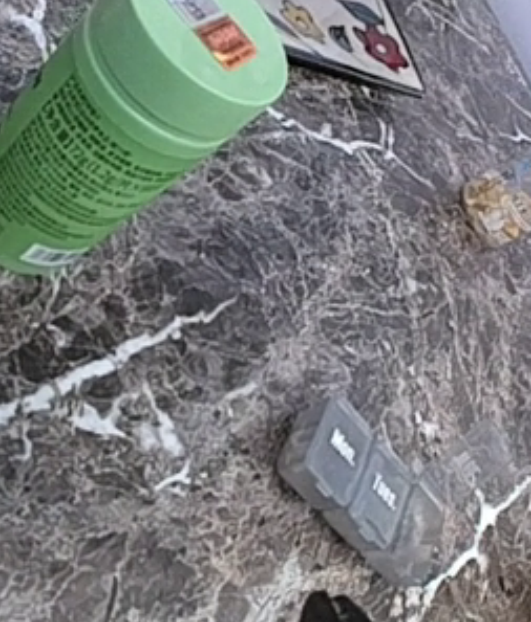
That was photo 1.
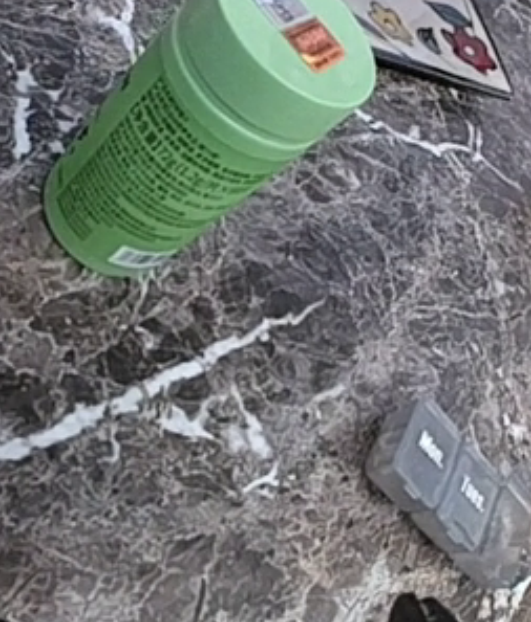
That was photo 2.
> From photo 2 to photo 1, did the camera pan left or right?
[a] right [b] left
[a]
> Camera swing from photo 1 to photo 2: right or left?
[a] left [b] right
[a]
